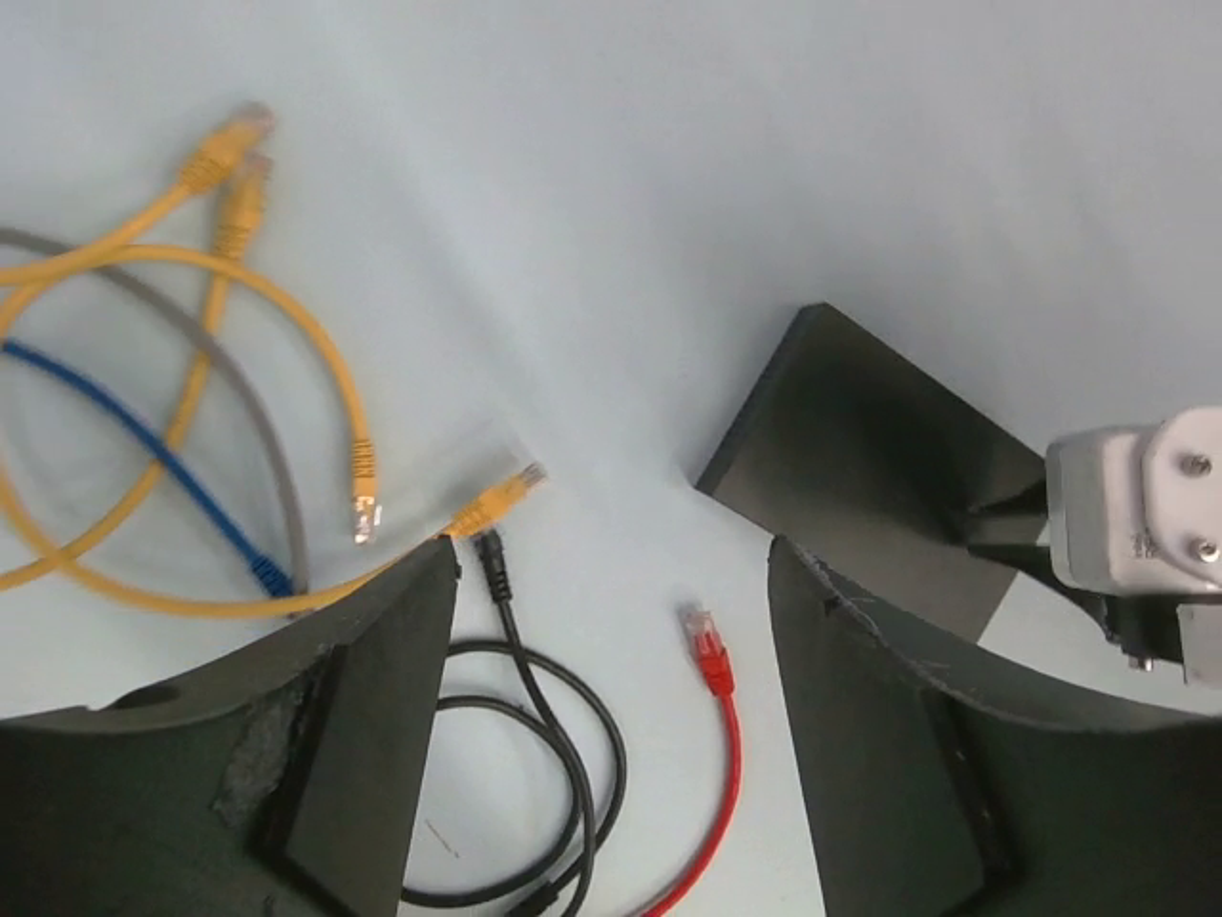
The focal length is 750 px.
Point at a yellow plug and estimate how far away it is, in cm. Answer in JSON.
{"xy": [222, 151], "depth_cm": 28.8}
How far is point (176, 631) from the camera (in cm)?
30.9
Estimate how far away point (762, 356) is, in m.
0.35
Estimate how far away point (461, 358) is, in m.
0.32
